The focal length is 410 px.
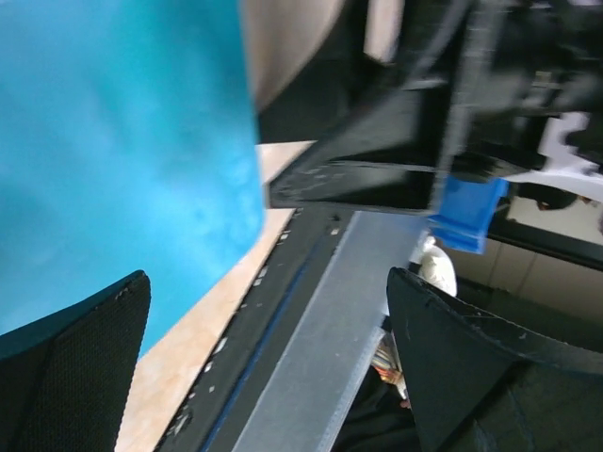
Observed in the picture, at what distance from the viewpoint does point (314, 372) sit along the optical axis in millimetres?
535

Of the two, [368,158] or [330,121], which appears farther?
[330,121]

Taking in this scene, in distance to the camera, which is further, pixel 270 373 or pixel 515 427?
pixel 270 373

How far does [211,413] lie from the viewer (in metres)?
0.34

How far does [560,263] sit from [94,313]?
4.71m

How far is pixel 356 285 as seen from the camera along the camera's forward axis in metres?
0.57

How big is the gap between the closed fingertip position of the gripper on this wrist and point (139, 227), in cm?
9.3

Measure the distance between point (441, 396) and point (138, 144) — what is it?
163 mm

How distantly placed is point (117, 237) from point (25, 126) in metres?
0.07

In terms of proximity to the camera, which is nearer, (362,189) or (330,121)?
(362,189)

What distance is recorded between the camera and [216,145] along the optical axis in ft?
0.77

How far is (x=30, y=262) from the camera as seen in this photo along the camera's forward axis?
0.526ft

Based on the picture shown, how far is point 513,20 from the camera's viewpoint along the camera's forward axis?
193 mm

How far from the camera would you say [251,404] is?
0.39 meters

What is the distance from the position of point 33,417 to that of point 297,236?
12.12 inches

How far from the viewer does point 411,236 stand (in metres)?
0.80

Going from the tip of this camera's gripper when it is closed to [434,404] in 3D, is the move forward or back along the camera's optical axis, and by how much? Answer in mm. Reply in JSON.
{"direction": "back", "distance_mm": 39}

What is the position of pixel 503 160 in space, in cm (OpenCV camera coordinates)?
(17.2, -5.6, 36.2)

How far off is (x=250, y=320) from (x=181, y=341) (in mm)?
84

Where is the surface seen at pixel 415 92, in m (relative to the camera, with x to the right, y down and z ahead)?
(0.048, -0.057, 0.177)

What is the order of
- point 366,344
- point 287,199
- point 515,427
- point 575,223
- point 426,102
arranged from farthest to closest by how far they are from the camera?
1. point 575,223
2. point 366,344
3. point 287,199
4. point 426,102
5. point 515,427

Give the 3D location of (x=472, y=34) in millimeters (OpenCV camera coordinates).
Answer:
(64, -72, 157)

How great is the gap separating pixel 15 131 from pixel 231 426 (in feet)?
1.05

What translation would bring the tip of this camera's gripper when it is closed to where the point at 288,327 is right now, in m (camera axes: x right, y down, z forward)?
(-0.001, 0.083, 0.265)

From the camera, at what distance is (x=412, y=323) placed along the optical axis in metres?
0.12

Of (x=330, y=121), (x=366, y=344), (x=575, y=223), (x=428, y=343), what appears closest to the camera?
(x=428, y=343)

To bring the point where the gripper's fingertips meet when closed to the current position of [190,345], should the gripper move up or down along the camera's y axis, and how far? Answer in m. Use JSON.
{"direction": "down", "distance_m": 0.066}
